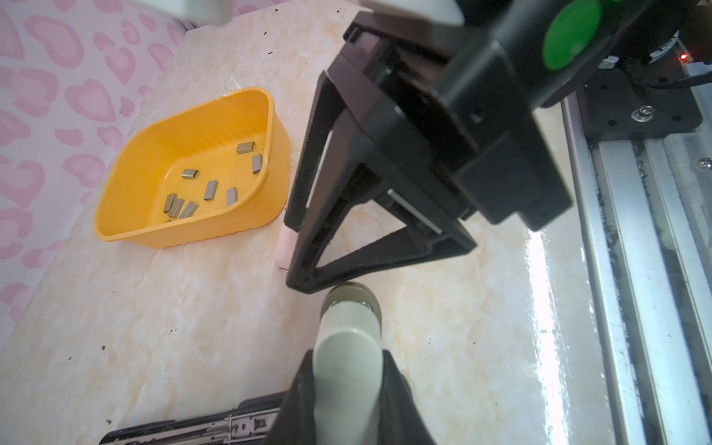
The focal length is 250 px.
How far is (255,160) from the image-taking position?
339mm

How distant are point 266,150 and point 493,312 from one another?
0.244m

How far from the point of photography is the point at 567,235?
7.96 inches

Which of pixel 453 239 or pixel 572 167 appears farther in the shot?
pixel 572 167

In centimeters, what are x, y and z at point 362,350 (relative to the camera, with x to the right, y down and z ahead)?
(0.5, 3.6, 7.4)

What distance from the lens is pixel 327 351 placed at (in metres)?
0.075

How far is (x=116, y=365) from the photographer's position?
0.290 meters

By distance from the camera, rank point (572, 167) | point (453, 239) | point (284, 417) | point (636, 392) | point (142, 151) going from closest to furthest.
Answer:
point (284, 417) → point (453, 239) → point (636, 392) → point (572, 167) → point (142, 151)

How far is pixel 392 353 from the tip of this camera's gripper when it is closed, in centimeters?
13.1

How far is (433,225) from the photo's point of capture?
0.279ft

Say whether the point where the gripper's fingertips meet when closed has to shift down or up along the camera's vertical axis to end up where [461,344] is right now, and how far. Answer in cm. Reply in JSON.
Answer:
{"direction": "down", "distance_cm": 3.9}

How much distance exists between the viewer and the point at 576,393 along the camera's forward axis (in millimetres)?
166

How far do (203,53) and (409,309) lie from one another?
626mm

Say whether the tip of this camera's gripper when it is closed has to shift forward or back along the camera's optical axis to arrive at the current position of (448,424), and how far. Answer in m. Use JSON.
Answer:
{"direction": "forward", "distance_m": 0.086}

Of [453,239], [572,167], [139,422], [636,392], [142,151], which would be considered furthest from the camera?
[142,151]

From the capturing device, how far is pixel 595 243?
194 mm

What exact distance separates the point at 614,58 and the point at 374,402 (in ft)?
1.106

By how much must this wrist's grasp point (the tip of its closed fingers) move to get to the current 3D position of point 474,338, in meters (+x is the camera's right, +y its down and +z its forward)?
(0.101, 0.034, 0.100)

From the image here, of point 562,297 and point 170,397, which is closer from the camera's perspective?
point 562,297

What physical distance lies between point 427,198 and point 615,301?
20.6 cm

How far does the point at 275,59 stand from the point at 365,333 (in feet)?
1.589

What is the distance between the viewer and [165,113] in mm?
482

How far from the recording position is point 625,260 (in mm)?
186

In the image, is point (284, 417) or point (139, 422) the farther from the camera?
point (139, 422)

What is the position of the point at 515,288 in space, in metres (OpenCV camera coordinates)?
(0.135, 0.050, 0.199)

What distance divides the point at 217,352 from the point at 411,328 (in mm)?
197

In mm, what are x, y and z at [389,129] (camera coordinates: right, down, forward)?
(10, -21, 61)
